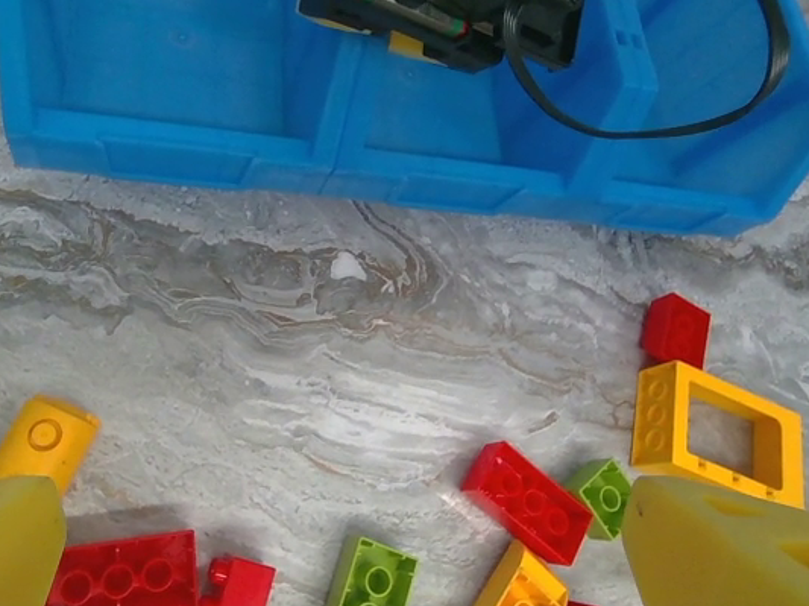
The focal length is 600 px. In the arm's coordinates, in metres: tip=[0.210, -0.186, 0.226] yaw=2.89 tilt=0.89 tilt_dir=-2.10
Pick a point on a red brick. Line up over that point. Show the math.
Red brick: pixel (119, 582)
Going straight down, the gripper lands at: (199, 526)
Gap right in the image ≈ -0.034 m
Gap up in the image ≈ -0.022 m
Image right, in the arm's axes = (cos(yaw), sin(yaw)) = (cos(2.89), sin(2.89)) = (-0.969, 0.249)
Image up, in the arm's axes = (-sin(yaw), cos(yaw)) = (-0.249, -0.969)
Move = gap right * image right + gap up * image up = -0.034 * (-0.969, 0.249) + (-0.022) * (-0.249, -0.969) = (0.038, 0.013) m
Target = tip + move = (0.210, -0.186) + (0.038, 0.013) = (0.248, -0.173) m
Distance to move = sqrt(0.038^2 + 0.013^2) = 0.040 m
Lined up to begin with (within 0.02 m)? 0.040 >= 0.02, so no
